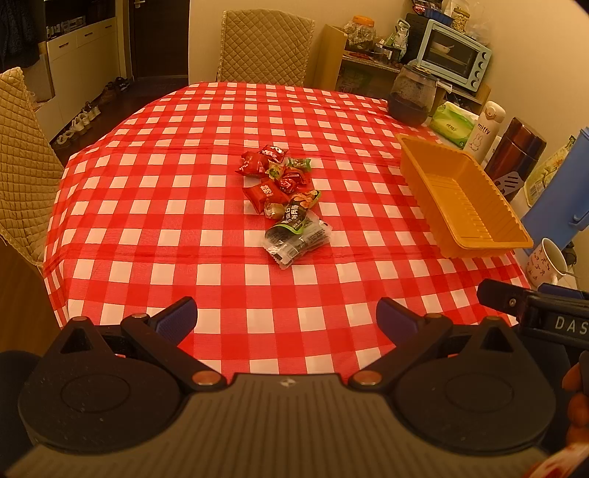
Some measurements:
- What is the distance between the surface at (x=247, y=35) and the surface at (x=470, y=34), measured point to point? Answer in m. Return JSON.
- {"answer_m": 1.190}
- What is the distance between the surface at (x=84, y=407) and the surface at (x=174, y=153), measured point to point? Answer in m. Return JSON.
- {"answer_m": 0.463}
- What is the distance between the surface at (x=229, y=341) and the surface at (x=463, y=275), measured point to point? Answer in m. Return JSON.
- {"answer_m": 0.343}
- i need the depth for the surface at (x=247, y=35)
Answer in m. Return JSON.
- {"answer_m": 1.029}
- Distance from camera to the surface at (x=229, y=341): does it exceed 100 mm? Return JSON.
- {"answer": true}
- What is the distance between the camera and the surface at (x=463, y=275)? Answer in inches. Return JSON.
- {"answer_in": 13.9}
